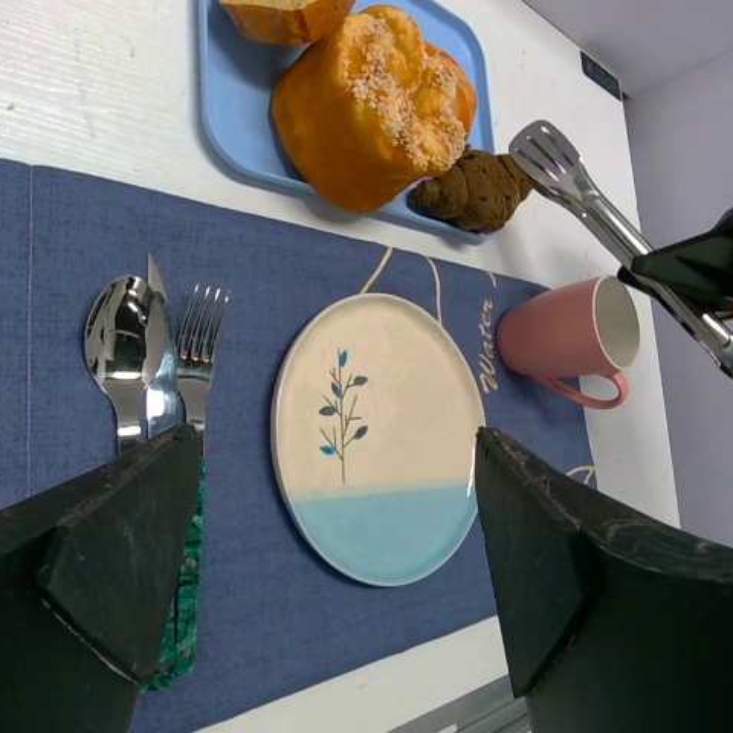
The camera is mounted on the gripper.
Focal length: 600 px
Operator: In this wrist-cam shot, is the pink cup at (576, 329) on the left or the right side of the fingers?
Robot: I'd say right.
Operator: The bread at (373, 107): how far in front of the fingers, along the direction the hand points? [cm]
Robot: I'd say 26 cm.
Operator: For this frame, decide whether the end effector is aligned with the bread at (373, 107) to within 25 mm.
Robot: no
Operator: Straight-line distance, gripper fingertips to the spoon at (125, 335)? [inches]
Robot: Roughly 8 in.
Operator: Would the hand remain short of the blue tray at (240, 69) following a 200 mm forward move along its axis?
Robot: yes
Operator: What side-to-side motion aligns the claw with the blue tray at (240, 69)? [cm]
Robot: Should be 8 cm to the left.
